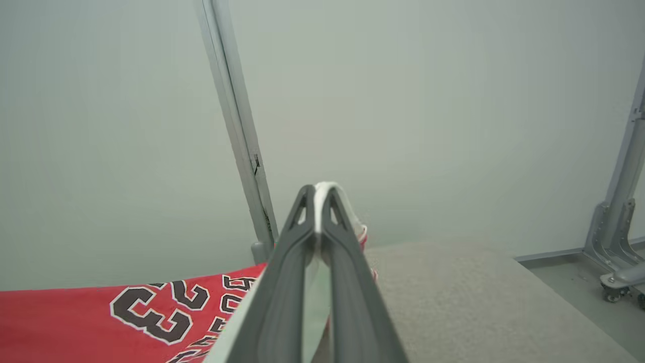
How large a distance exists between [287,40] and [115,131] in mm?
470

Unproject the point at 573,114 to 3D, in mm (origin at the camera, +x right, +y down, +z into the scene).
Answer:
(649, -163, 608)

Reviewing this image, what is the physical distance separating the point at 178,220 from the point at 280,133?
0.38m

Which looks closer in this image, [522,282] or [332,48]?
[522,282]

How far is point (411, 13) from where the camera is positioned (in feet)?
1.72

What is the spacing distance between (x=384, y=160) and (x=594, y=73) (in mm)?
560

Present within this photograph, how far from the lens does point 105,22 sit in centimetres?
50.5

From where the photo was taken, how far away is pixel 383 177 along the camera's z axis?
65.7cm

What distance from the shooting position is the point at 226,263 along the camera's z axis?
0.74 meters

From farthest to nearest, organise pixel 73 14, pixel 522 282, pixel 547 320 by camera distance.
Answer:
pixel 73 14 > pixel 522 282 > pixel 547 320

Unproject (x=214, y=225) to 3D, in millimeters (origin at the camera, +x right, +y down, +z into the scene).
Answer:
(-298, 131, 688)

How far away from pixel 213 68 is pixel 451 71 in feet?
1.78

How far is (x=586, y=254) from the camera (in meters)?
0.69

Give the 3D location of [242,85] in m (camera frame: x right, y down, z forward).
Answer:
(-0.181, -0.212, 0.567)

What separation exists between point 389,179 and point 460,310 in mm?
397

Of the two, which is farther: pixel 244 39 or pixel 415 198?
pixel 415 198

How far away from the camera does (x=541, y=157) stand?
64.9 cm

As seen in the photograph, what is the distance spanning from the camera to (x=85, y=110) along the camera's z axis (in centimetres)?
56.6

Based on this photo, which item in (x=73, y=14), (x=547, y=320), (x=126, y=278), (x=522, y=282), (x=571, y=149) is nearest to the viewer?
(x=547, y=320)

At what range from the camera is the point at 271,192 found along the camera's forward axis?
66.3 centimetres

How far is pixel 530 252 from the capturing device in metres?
0.77

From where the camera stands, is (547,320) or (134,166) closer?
(547,320)

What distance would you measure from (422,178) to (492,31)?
1.211 feet
